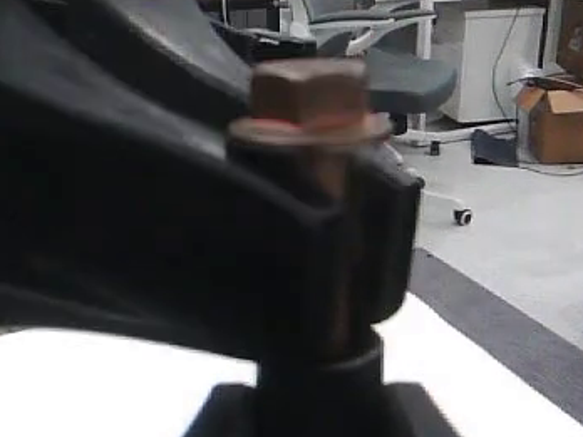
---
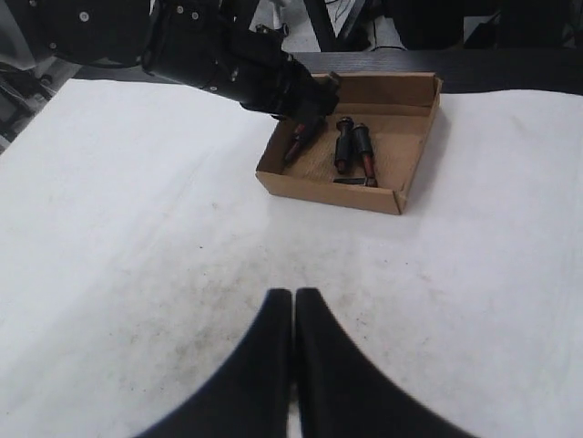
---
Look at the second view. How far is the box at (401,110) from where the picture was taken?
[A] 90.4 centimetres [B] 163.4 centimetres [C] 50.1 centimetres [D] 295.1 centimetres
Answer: C
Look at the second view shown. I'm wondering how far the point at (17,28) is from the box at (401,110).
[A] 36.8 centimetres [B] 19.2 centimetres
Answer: A
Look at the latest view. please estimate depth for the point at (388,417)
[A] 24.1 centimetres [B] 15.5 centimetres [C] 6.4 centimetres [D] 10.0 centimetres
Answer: C
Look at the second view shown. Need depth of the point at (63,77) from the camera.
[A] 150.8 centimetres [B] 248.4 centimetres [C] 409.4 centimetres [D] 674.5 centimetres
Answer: B
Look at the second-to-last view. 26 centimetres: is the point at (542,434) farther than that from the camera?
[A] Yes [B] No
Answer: A
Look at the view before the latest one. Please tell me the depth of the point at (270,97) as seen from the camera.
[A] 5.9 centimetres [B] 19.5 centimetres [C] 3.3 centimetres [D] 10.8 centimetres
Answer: D
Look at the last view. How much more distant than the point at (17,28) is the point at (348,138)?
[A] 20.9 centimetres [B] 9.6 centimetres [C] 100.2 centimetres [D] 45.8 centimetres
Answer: A
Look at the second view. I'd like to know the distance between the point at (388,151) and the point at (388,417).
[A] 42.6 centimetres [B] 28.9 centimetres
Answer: A
